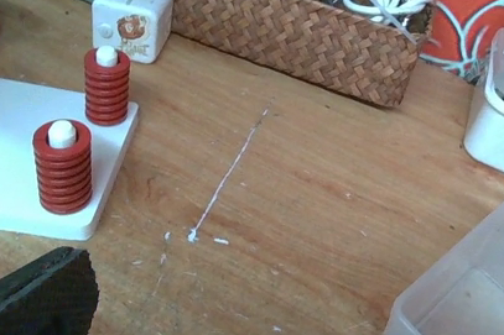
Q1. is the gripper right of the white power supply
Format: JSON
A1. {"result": true}

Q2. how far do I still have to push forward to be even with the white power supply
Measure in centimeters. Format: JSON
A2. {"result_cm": 32.7}

